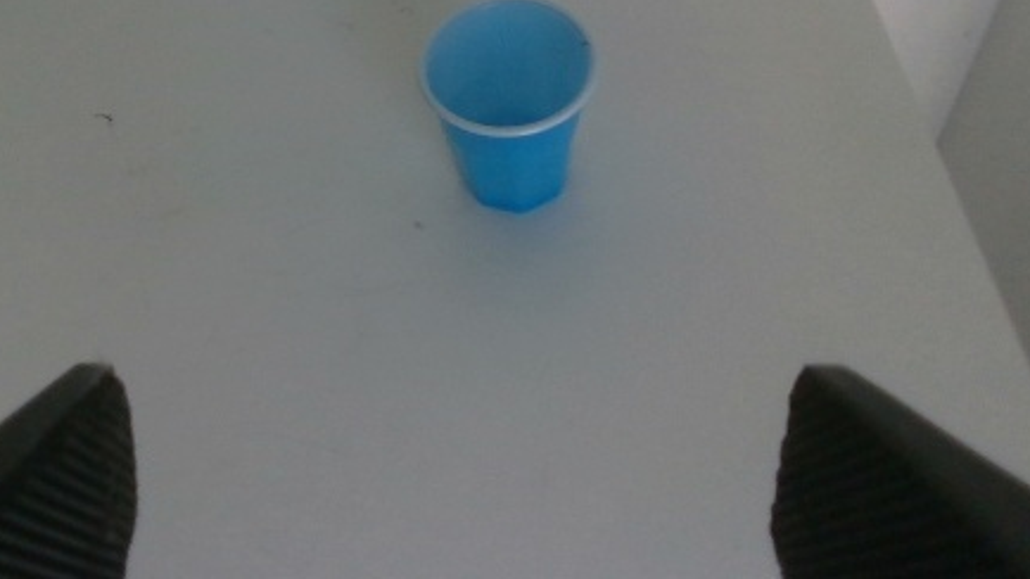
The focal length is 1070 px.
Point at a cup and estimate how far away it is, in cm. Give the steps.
Position in the image: (509, 58)
Edge pixels: (479, 3), (562, 192)
Size in pixels = √((562 − 479)² + (192 − 3)²) = 206 px
Actual size ≈ 9.0 cm
Distance from the camera = focal length × actual size / size in pixels = 1070 × 9.0 / 206 = 46.7 cm
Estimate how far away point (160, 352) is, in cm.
45.4
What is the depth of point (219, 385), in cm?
44.2
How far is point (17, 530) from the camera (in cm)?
8.8
